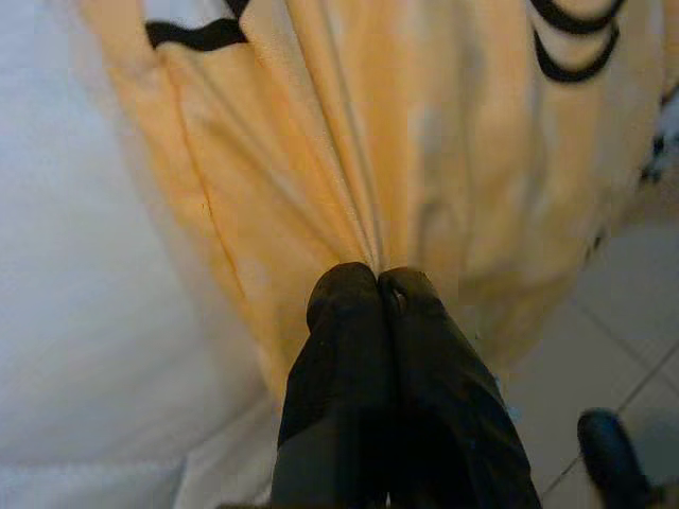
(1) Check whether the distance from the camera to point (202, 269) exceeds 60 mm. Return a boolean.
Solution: true
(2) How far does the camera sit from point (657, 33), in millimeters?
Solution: approximately 161 mm
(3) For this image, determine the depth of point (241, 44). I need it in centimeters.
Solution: approximately 9.5 cm
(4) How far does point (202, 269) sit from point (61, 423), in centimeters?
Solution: approximately 6.4 cm
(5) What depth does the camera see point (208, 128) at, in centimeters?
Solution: approximately 9.9 cm
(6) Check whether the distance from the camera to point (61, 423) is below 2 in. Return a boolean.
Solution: false
